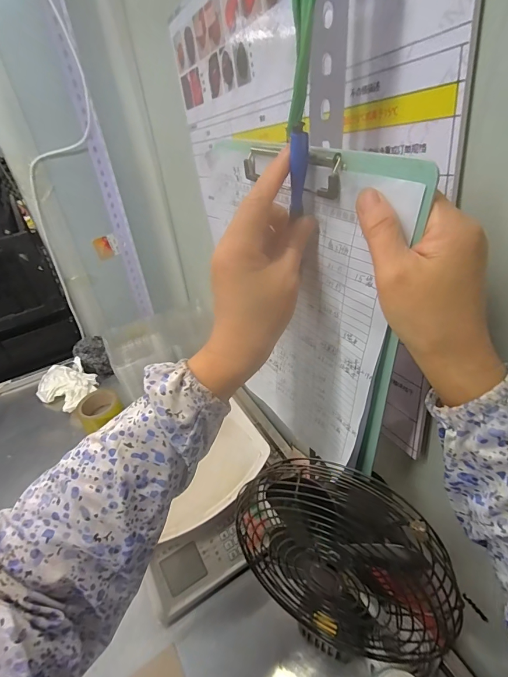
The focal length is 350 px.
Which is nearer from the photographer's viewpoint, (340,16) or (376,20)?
(340,16)

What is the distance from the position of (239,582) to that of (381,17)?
2.267ft

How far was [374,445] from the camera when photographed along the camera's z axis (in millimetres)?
333

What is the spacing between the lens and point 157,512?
0.250m

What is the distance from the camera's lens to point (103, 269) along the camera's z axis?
992mm

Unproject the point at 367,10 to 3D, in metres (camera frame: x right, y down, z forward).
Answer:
(0.082, -0.238, 0.255)

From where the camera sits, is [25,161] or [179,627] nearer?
[179,627]

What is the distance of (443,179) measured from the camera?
9.58 inches

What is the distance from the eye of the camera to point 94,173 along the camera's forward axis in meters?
0.847

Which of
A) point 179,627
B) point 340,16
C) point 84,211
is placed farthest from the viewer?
point 84,211

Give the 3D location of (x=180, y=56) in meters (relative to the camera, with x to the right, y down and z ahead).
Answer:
(-0.113, -0.431, 0.538)

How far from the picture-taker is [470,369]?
20.0cm

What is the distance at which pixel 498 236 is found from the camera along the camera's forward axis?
235 mm

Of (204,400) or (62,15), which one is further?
(62,15)

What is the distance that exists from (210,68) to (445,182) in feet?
1.301

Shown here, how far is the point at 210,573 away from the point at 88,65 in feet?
3.312

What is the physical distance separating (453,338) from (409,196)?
3.35 inches

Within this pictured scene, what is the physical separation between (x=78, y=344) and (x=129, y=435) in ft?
2.944

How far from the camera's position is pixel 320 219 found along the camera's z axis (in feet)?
0.851

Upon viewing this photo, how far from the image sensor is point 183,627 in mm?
534

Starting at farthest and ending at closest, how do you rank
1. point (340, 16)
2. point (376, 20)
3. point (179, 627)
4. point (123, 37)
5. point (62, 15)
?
point (123, 37) > point (62, 15) > point (179, 627) > point (376, 20) > point (340, 16)

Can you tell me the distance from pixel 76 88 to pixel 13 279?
47.3 centimetres

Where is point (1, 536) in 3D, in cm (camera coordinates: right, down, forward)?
(-16.0, 12.5, 22.2)
